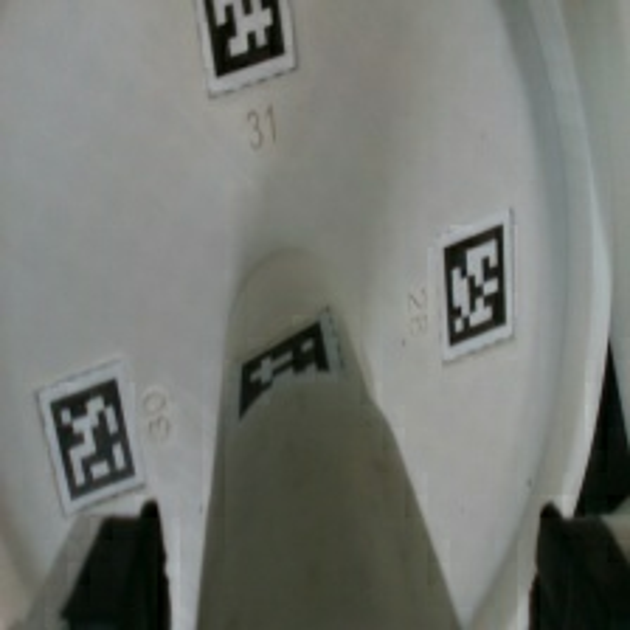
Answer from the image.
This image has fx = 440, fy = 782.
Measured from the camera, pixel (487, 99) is 0.129 meters away.
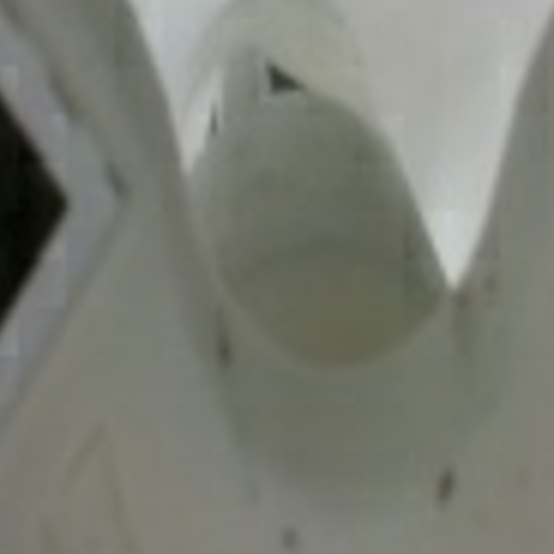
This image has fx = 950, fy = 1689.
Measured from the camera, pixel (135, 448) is 0.064 meters away.
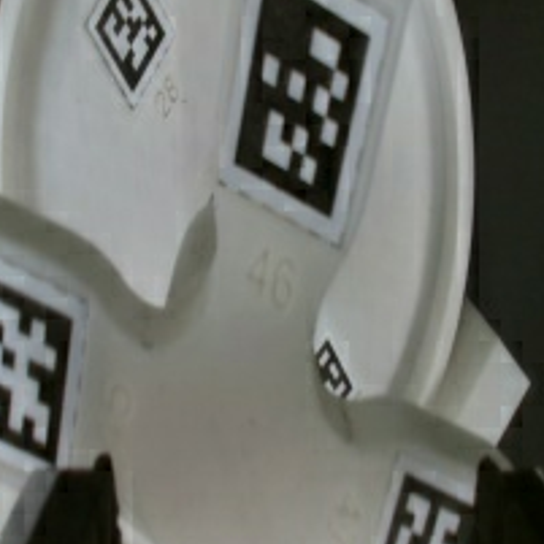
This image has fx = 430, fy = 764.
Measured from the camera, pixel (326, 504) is 0.092 meters away.
